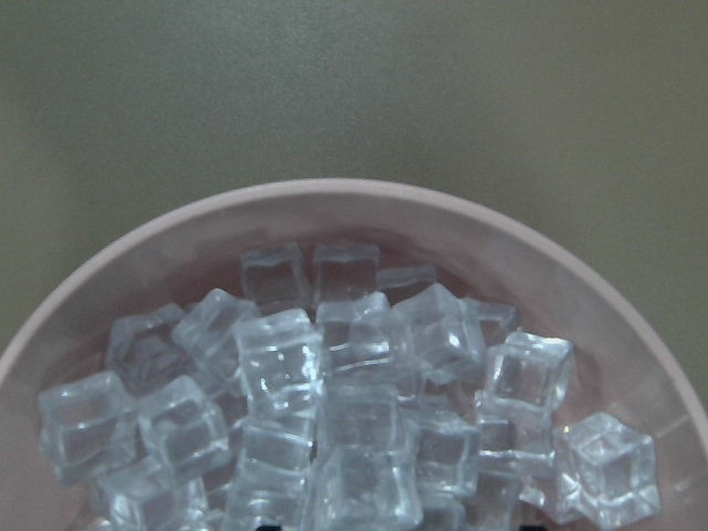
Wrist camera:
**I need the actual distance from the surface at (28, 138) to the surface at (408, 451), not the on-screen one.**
8.3 inches.

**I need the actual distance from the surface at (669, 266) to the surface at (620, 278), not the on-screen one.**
0.8 inches.

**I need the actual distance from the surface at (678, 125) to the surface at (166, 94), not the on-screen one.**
8.6 inches.

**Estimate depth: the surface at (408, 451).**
6.2 inches.

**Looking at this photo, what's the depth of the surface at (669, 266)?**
8.6 inches.

